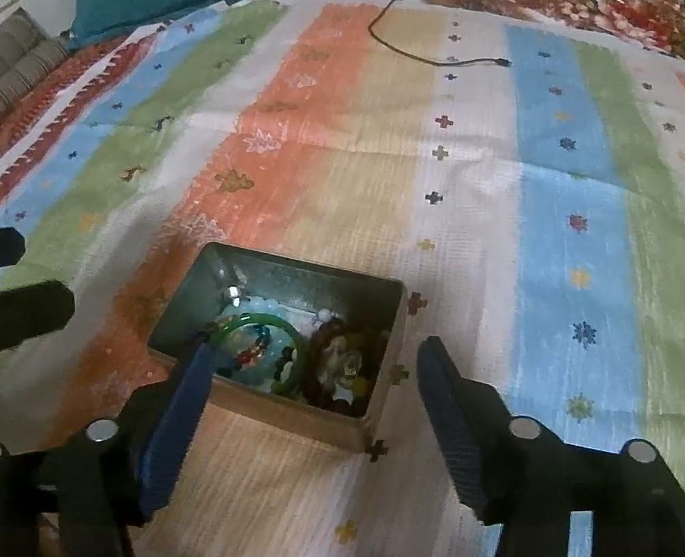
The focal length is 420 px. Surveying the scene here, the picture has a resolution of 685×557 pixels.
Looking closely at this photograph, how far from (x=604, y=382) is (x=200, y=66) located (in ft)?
2.071

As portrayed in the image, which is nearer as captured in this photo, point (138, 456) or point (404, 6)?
point (138, 456)

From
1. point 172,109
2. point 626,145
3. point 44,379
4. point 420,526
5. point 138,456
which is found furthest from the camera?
point 172,109

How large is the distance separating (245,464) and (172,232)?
0.215 metres

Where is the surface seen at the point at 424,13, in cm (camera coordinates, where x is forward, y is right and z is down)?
(59.6, 14.5, -44.0)

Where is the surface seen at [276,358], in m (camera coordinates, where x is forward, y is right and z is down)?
(0.291, -0.046, 0.057)

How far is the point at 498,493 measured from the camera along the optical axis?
68 millimetres

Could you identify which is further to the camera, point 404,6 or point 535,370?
point 404,6

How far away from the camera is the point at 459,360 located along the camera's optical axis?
0.279 metres

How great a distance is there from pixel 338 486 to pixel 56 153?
0.535 m

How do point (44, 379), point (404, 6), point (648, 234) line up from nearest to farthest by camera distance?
1. point (44, 379)
2. point (648, 234)
3. point (404, 6)

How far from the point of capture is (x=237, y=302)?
31.4 cm

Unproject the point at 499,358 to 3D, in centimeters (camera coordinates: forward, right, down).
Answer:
(27.6, 10.9, 5.6)

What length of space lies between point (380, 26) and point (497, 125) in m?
0.292

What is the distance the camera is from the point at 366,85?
47.8cm

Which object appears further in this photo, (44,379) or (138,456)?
(44,379)

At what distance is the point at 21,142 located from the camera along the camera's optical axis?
48.6 cm

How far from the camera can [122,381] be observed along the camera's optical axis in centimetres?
27.5

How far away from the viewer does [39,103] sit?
0.553m

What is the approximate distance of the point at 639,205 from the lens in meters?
0.344

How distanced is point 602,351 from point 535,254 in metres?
0.100

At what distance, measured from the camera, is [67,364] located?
27.8 cm

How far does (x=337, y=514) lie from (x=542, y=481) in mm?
191
